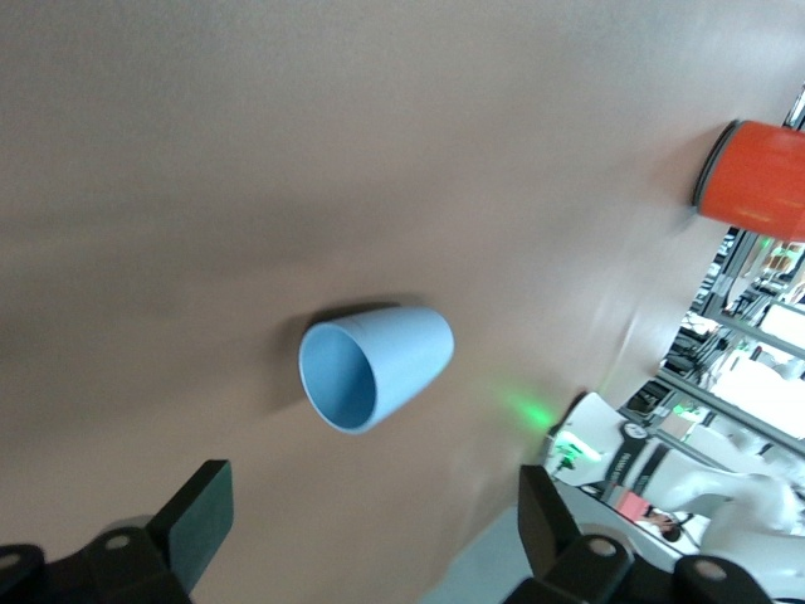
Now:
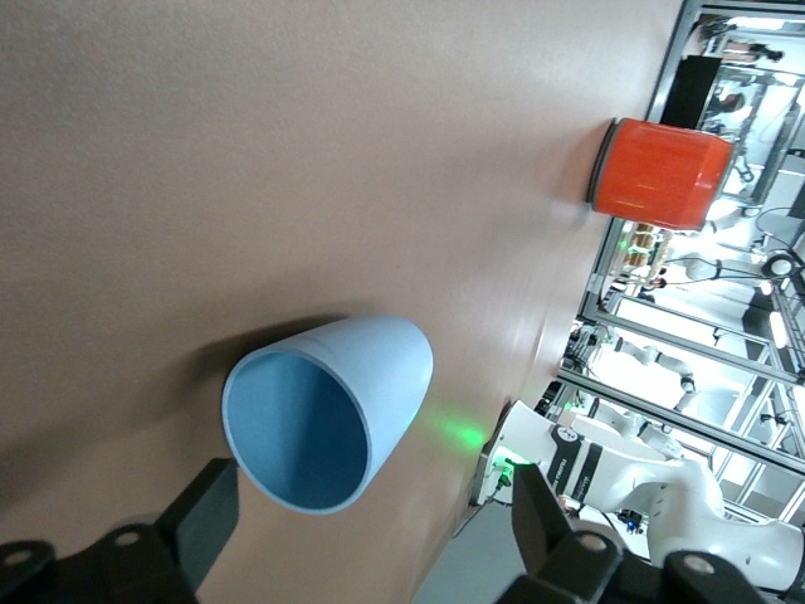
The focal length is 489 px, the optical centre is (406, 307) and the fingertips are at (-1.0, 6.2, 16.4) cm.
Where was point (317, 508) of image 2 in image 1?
[349, 431]
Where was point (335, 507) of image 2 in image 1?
[359, 432]
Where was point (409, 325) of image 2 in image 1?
[440, 318]
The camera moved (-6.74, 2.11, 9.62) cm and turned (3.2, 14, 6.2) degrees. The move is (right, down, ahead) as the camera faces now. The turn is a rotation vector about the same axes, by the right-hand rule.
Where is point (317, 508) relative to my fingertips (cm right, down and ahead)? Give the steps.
In image 1: (349, 431)
Lens distortion: small
Corrected for the turn = (349, 431) rotated by (-3.2, -14, -6.2) degrees = (237, 481)
Disparity in x = 237 - 317 = -80 px
Pixels from centre = 237 - 406 = -169 px
Depth = (focal length * move right - pixels from centre * move ahead) / disparity = (489 * (-6.74) - (-169) * 9.62) / (-80) = (-3295.86 - (-1625.78)) / (-80) = -1670.08 / (-80) = 20.9 cm
Right of the camera = (x - centre x) * depth / focal length = (317 - 406) * 20.9 / 489 = -3.8 cm
Down from the camera = (y - centre y) * depth / focal length = (508 - 307) * 20.9 / 489 = 8.6 cm
Offset = (right, down, depth) - fingertips = (-3.8, 8.6, 20.9) - (-1.0, 6.2, 16.4) = (-2.8, 2.4, 4.5) cm
Between the fingers? no
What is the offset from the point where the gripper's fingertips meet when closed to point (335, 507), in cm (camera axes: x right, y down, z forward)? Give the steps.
In image 1: (359, 432)
Lens distortion: small
Corrected for the turn = (359, 432) rotated by (-3.2, -14, -6.2) degrees = (248, 481)
Disparity in x = 248 - 335 = -87 px
Pixels from centre = 248 - 406 = -158 px
Depth = (focal length * move right - pixels from centre * move ahead) / disparity = (489 * (-6.74) - (-158) * 9.62) / (-87) = (-3295.86 - (-1519.96)) / (-87) = -1775.9 / (-87) = 20.4 cm
Right of the camera = (x - centre x) * depth / focal length = (335 - 406) * 20.4 / 489 = -3.0 cm
Down from the camera = (y - centre y) * depth / focal length = (507 - 307) * 20.4 / 489 = 8.3 cm
Offset = (right, down, depth) - fingertips = (-3.0, 8.3, 20.4) - (-1.0, 6.2, 16.4) = (-2.0, 2.1, 4.0) cm
Between the fingers? no
